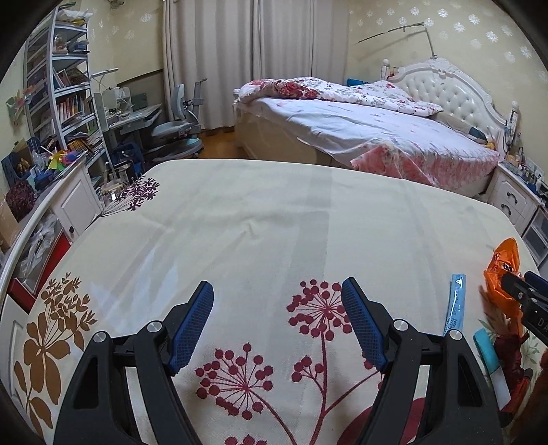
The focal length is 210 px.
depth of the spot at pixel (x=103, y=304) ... 14.2 cm.
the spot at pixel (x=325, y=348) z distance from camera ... 12.9 cm.
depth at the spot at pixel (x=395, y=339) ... 6.5 cm.
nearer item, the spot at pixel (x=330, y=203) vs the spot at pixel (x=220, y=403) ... The spot at pixel (x=220, y=403).
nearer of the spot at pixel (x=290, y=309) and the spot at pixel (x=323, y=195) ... The spot at pixel (x=290, y=309).
